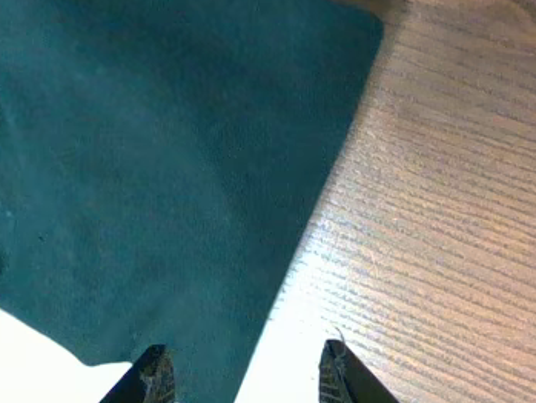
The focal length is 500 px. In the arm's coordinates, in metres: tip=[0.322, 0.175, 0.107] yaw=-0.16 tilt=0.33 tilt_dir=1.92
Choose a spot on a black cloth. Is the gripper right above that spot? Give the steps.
Black cloth: pixel (91, 86)
Spot straight below the gripper: (290, 242)
Offset right in the picture: about -0.084 m
Offset up in the picture: about 0.064 m
Picture right, in the arm's axes = (cos(yaw), sin(yaw)) = (cos(-0.16), sin(-0.16)) = (0.987, -0.159)
Picture up, in the arm's axes = (-sin(yaw), cos(yaw)) = (0.159, 0.987)
Move = offset right * picture right + offset up * picture up = -0.084 * (0.987, -0.159) + 0.064 * (0.159, 0.987) = (-0.073, 0.077) m
New position = tip + move = (0.322, 0.175) + (-0.073, 0.077) = (0.249, 0.252) m
Distance to move = sqrt((-0.073)^2 + 0.077^2) = 0.106 m
Lined up (within 0.02 m)? 0.106 >= 0.02, so no
